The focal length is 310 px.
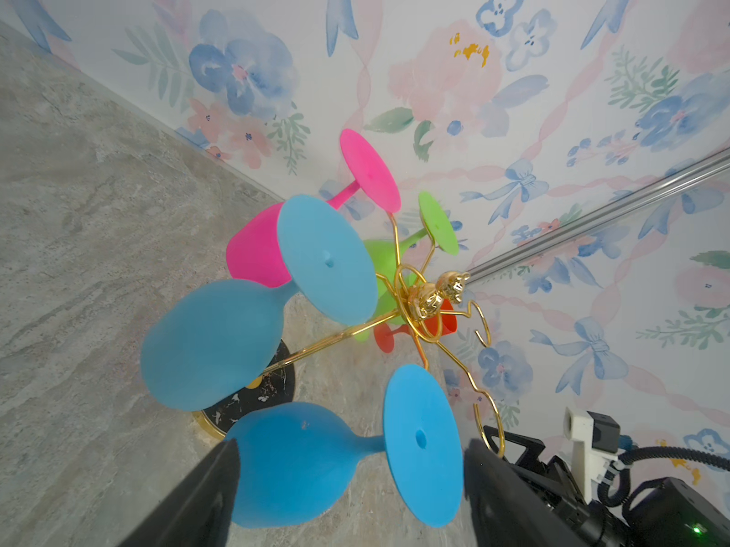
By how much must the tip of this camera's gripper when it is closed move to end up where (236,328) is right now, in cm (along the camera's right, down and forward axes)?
(-7.8, -2.0, 10.0)

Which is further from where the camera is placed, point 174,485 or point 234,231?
point 234,231

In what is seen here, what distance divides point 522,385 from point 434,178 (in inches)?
21.96

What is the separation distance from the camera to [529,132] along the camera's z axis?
2.037 feet

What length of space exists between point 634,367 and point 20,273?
1031 mm

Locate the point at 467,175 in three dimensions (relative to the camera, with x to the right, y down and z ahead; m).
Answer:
(0.223, -0.201, 0.690)

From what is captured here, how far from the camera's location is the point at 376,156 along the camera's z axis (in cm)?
28.2

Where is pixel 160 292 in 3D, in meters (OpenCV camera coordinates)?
(-0.263, 0.024, 0.382)

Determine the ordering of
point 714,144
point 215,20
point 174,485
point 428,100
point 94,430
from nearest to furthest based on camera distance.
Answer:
point 94,430 < point 174,485 < point 215,20 < point 428,100 < point 714,144

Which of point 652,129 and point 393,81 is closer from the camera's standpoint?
point 393,81

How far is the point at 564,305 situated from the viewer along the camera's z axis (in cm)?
82.3

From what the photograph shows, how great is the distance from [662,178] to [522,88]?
482mm

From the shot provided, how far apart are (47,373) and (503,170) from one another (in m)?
0.789

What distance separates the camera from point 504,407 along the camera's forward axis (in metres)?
0.833

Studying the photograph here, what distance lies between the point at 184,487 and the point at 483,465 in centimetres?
7.5

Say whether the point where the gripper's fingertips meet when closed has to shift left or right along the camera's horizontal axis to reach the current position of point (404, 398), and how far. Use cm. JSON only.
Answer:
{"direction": "right", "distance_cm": 2.6}

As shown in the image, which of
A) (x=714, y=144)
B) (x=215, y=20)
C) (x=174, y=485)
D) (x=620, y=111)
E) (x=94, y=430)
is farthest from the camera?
(x=714, y=144)

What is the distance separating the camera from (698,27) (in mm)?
506

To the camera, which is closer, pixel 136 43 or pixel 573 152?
pixel 136 43

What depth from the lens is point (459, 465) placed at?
0.184m

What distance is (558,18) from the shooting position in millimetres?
471

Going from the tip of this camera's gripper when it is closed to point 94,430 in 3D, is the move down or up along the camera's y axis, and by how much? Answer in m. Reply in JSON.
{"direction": "down", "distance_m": 0.091}

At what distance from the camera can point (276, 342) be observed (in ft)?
0.714

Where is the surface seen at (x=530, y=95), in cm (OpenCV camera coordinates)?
(28.8, -29.2, 56.0)

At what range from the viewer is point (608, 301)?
0.765m

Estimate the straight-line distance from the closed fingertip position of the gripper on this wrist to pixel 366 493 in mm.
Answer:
510

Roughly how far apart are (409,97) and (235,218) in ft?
1.174
